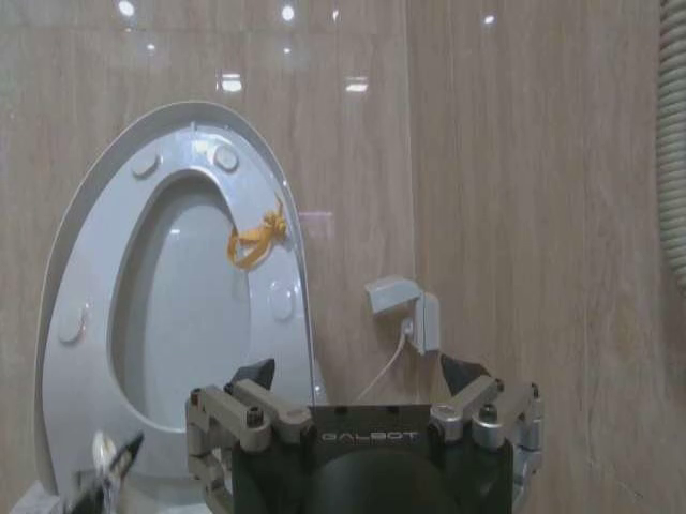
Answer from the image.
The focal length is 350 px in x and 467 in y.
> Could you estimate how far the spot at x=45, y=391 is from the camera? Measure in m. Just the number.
0.46
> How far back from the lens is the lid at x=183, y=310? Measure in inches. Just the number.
22
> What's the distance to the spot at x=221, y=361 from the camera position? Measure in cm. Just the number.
55
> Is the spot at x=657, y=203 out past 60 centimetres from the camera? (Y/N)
N
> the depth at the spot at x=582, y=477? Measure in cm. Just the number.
36
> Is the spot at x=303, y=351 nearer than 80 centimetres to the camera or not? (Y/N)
Y
